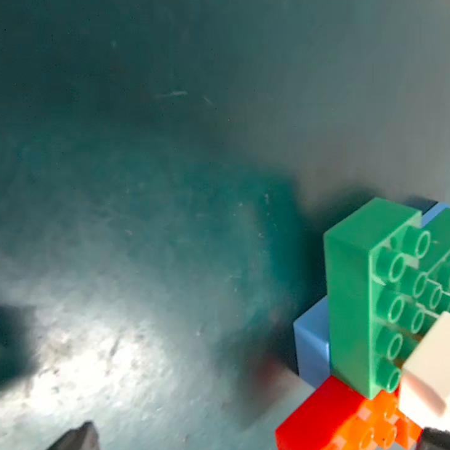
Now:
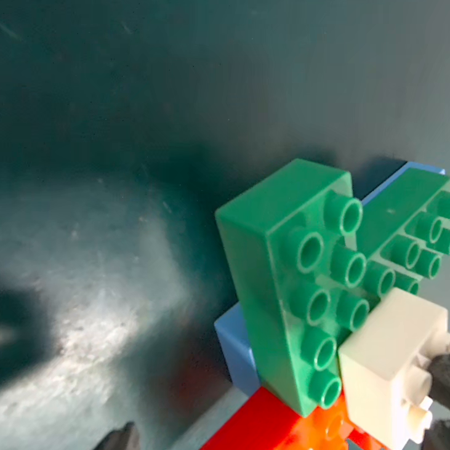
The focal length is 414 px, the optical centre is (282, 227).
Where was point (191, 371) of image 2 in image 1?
[272, 361]
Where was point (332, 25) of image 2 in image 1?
[393, 94]
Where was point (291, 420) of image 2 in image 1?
[359, 400]
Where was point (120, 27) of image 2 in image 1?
[265, 98]
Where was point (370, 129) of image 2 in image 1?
[412, 174]
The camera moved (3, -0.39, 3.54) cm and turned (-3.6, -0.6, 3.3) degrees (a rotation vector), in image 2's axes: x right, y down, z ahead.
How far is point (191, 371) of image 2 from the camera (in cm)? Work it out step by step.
Same point in image 1: (272, 361)
Lens distortion: small, but non-square pixels can throw off triangulation
Depth by eye ≈ 13.5 cm
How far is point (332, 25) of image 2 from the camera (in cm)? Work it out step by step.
Same point in image 1: (393, 94)
Lens distortion: small, but non-square pixels can throw off triangulation
Depth by eye ≈ 14.0 cm
